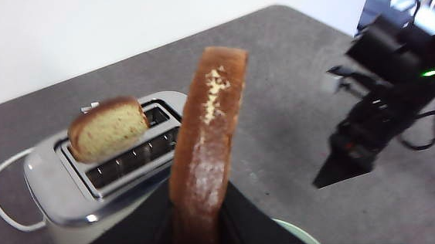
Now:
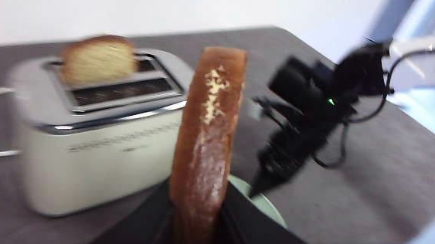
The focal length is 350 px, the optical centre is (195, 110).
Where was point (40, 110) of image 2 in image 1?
[61, 204]
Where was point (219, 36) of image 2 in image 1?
[221, 33]
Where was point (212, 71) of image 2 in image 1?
moved
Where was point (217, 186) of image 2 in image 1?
moved
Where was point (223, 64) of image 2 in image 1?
moved
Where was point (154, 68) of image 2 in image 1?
[167, 116]
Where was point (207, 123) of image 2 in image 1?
moved
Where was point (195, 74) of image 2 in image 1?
moved
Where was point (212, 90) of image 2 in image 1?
moved
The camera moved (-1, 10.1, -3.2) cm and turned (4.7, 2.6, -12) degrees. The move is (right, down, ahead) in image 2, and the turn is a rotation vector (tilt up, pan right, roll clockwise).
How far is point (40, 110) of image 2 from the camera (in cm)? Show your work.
Same point in image 1: (61, 204)
Lens distortion: small
Without the rotation = (61, 204) rotated by (-4.7, -2.6, 12) degrees = (19, 204)
Shift in y = 204 − 110 = 94 px
Pixels from centre = 204 − 110 = 94 px
Depth = (focal length × move down − pixels from centre × move ahead) ÷ shift = (350 × 10.1 − 94 × (-3.2)) ÷ 94 = (3535 − (-300.8)) ÷ 94 = 3835.8 ÷ 94 = 40.8 cm
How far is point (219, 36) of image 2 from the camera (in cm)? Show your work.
Same point in image 1: (221, 33)
Lens distortion: small
Without the rotation = (221, 33) rotated by (-4.7, -2.6, 12) degrees = (217, 68)
Shift in y = 68 − 36 = 32 px
Pixels from centre = 68 − 110 = -42 px
Depth = (focal length × move down − pixels from centre × move ahead) ÷ shift = (350 × 10.1 − (-42) × (-3.2)) ÷ 32 = (3535 − 134.4) ÷ 32 = 3400.6 ÷ 32 = 106.3 cm
